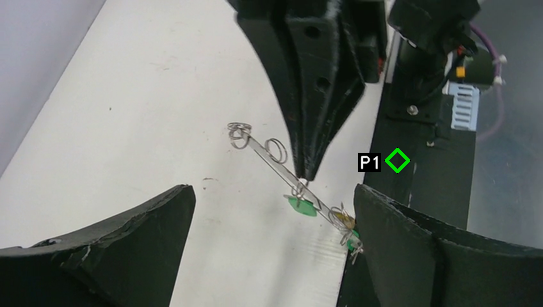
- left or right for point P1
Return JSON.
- {"value": "right"}
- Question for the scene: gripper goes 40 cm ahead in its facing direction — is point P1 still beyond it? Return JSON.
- {"value": false}
